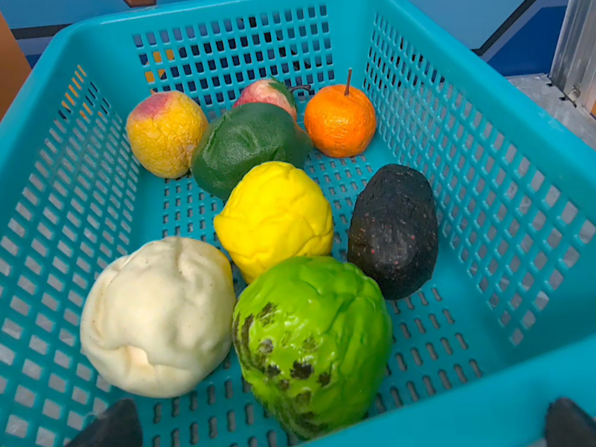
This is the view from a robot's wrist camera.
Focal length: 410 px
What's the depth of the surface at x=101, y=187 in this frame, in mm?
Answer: Approx. 270 millimeters.
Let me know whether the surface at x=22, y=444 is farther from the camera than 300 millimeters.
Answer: No.
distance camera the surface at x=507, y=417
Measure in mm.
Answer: Approx. 101 millimeters.
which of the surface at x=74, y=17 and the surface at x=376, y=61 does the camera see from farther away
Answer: The surface at x=74, y=17.
